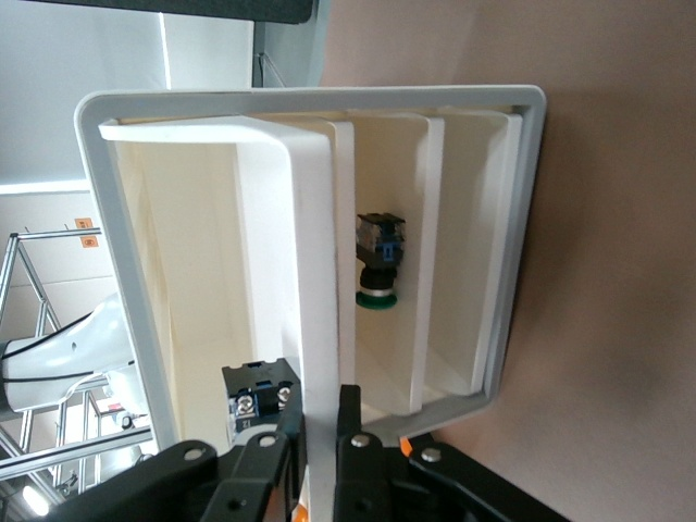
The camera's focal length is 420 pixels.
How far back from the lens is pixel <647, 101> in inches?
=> About 10 in
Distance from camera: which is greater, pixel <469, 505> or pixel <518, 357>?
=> Pixel <518, 357>
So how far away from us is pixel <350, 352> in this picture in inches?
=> About 12 in
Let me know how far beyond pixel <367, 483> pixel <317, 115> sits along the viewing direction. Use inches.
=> About 6 in
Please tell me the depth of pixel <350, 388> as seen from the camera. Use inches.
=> About 6 in
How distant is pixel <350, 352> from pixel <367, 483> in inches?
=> About 9 in
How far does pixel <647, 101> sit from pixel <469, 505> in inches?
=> About 10 in
